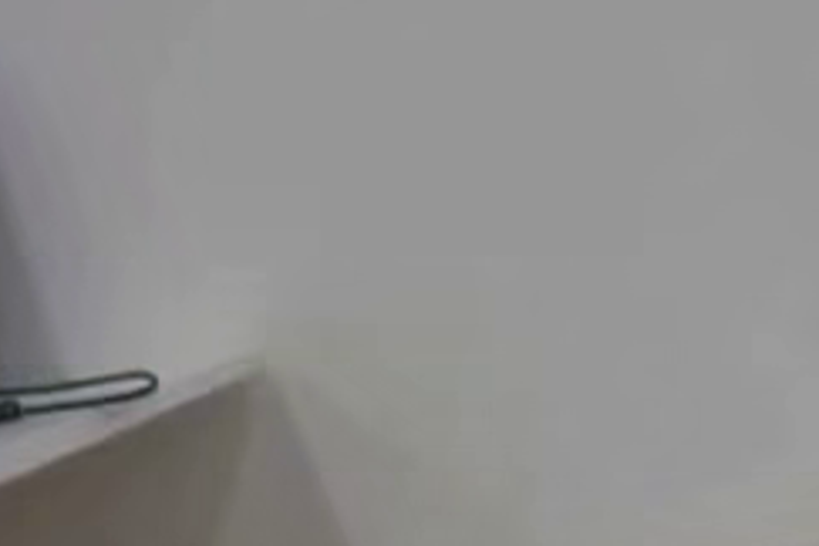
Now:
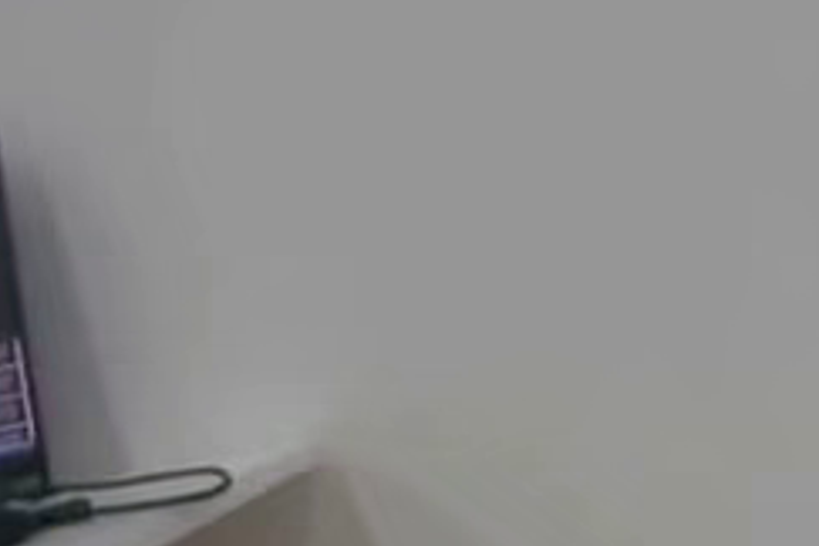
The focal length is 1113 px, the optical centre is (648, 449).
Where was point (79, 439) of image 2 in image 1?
[11, 348]
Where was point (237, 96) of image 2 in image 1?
[167, 3]
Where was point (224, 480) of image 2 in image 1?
[151, 382]
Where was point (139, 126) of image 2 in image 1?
[69, 32]
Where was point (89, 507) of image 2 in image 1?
[17, 407]
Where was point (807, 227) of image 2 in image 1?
[733, 144]
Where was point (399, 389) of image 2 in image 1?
[332, 301]
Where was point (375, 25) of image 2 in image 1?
out of view
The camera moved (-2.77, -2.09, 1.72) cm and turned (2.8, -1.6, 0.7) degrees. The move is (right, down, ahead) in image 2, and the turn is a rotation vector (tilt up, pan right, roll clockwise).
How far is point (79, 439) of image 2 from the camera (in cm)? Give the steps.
Same point in image 1: (11, 348)
Lens distortion: small
Corrected for the turn = (11, 348) rotated by (-2.8, 1.6, -0.7) degrees = (53, 411)
Shift in y = 411 - 439 = -28 px
Pixels from centre = 411 - 449 = -38 px
Depth = (focal length · move down - pixels from centre · move ahead) / shift = (1113 · (-2.09) - (-38) · 1.72) / (-28) = (-2326.17 - (-65.36)) / (-28) = -2260.81 / (-28) = 80.7 cm
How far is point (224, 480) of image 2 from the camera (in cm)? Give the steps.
Same point in image 1: (151, 382)
Lens distortion: small
Corrected for the turn = (151, 382) rotated by (-2.8, 1.6, -0.7) degrees = (188, 443)
Shift in y = 443 - 480 = -37 px
Pixels from centre = 443 - 449 = -6 px
Depth = (focal length · move down - pixels from centre · move ahead) / shift = (1113 · (-2.09) - (-6) · 1.72) / (-37) = (-2326.17 - (-10.32)) / (-37) = -2315.85 / (-37) = 62.6 cm
